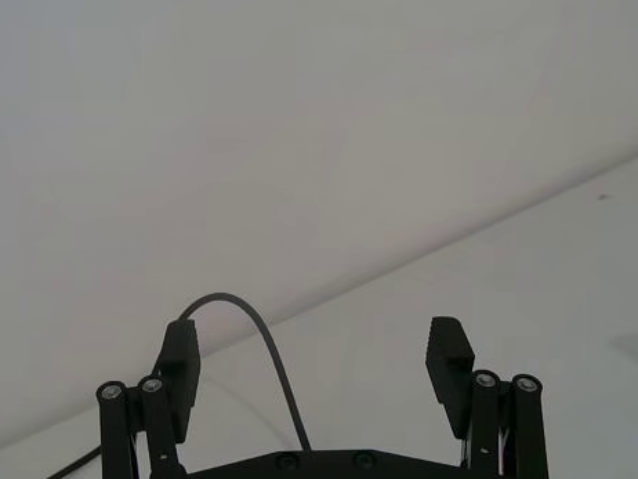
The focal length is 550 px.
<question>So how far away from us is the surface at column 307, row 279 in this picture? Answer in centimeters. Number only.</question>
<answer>51.1</answer>
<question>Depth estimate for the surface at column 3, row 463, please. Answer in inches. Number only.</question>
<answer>15.6</answer>
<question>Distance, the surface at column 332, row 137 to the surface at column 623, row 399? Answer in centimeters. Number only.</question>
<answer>29.6</answer>
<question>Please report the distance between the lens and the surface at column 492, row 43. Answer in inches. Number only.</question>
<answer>20.5</answer>
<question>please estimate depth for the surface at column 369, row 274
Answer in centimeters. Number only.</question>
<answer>54.9</answer>
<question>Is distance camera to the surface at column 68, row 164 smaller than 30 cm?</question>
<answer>nope</answer>
